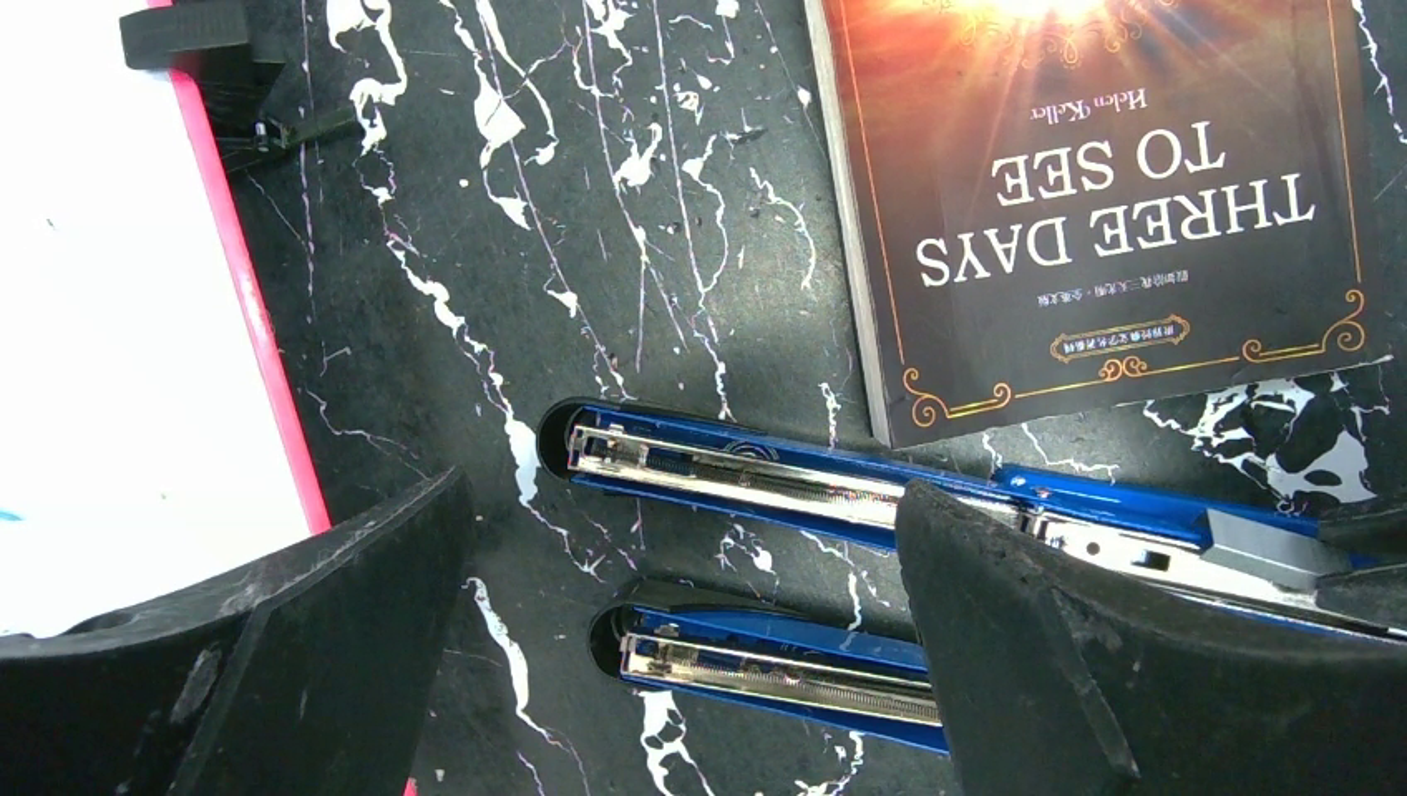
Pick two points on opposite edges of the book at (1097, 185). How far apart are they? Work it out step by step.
Physical size ≈ 14.4 cm
Opposite edges: (842, 225), (1364, 145)
Size in pixels = √((1364 - 842)² + (225 - 145)²) = 528 px
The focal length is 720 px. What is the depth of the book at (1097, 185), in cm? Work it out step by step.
Distance = focal length · physical size / size in pixels = 720 · 14.4 / 528 = 19.6 cm
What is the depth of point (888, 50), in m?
0.197
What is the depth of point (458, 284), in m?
0.234
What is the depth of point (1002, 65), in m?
0.199
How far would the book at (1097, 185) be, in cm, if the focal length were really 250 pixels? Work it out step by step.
Distance = focal length · physical size / size in pixels = 250 · 14.4 / 528 = 6.8 cm
